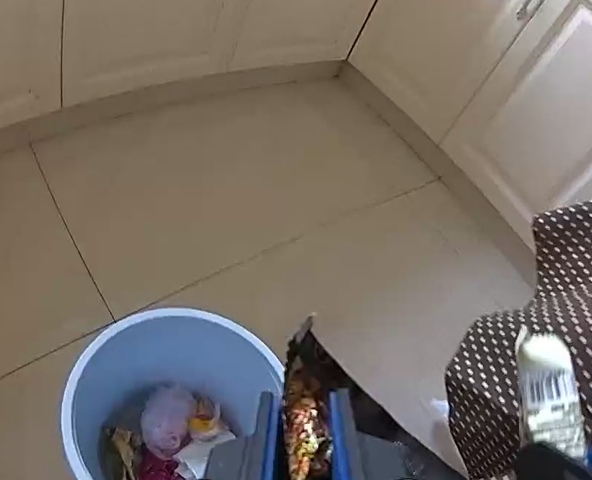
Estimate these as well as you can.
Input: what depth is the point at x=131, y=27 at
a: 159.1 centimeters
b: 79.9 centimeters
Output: b
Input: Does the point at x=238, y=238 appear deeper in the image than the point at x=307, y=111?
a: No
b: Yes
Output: a
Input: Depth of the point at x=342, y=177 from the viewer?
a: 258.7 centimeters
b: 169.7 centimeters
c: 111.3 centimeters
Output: c
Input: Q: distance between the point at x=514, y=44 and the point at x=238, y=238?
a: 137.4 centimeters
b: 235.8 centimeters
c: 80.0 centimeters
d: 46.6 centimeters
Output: c
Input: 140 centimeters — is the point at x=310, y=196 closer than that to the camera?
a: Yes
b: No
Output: a
